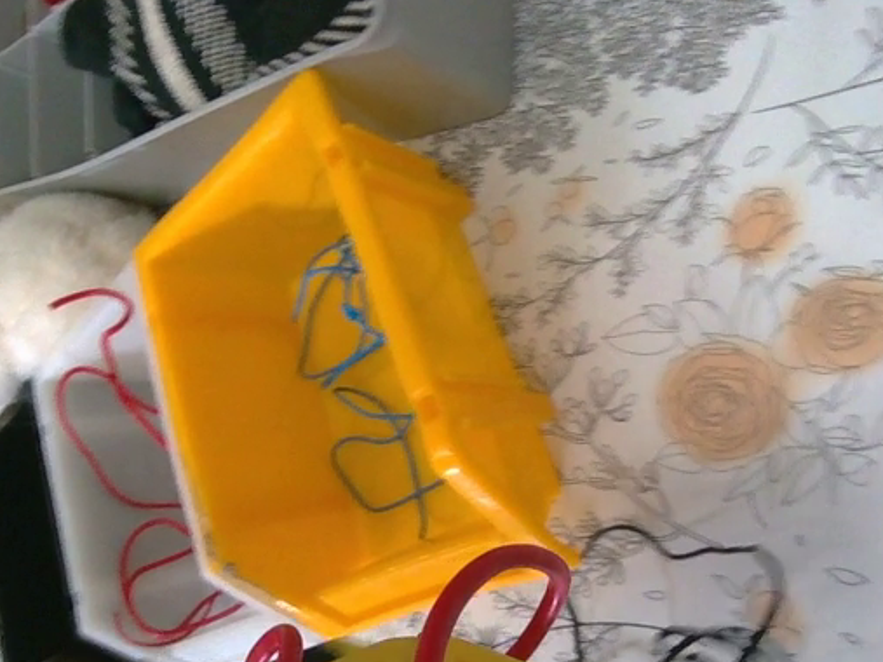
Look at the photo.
<question>Does the yellow bin at pixel (286, 539) span less than 31 cm in width? Return a boolean.</question>
<answer>True</answer>
<question>Which way does the yellow bin at pixel (286, 539) need to move, left or right, to be horizontally centred in the photo?</question>
<answer>Right</answer>
